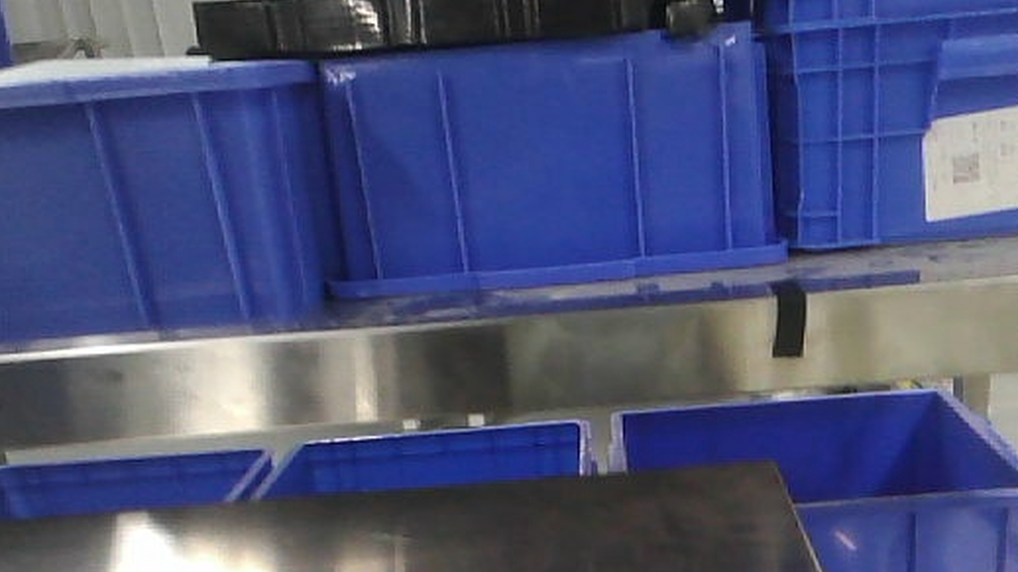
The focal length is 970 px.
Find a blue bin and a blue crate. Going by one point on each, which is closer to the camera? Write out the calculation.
Blue bin: at (144, 193), depth: about 62.4 cm
Blue crate: at (549, 164), depth: about 70.4 cm
Compare the depths: 62.4 < 70.4
Closer to the camera: blue bin
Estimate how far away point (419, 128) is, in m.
0.700
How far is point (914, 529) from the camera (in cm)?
113.2
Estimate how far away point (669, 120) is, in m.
0.688
